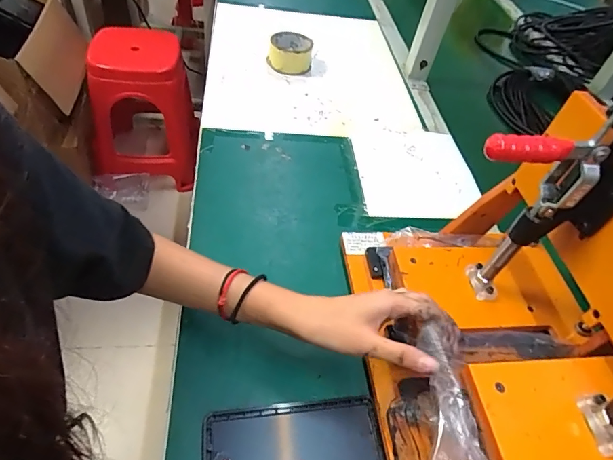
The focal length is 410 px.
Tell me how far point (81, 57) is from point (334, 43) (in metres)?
1.046

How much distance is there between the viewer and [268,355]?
443 mm

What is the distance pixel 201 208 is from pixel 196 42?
1.980m

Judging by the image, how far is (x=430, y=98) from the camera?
828 mm

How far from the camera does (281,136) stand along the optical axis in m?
0.682

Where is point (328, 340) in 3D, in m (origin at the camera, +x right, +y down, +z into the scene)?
(0.019, 0.093, 0.343)

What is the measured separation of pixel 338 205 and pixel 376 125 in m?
0.224

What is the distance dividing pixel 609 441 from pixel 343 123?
0.574 m

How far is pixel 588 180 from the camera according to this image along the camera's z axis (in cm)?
31.1

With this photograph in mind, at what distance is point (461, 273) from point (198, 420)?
31.4cm

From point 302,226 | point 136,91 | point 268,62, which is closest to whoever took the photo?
point 302,226

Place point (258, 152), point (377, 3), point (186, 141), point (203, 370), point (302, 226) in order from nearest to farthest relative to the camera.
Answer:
point (203, 370) → point (302, 226) → point (258, 152) → point (377, 3) → point (186, 141)

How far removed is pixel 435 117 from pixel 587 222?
51.4 cm

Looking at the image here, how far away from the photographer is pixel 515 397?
30.5 centimetres

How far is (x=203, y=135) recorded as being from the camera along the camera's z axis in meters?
0.651

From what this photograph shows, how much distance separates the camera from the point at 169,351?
3.864 ft

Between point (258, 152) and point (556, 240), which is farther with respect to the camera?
point (258, 152)

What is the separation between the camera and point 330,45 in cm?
92.7

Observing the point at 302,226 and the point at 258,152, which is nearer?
the point at 302,226

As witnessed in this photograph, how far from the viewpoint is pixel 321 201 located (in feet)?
1.928

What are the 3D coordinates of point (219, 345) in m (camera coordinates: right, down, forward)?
(-0.095, 0.126, 0.446)

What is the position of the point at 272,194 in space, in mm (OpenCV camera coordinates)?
(-49, -51, 591)

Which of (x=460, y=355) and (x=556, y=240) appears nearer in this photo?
(x=460, y=355)
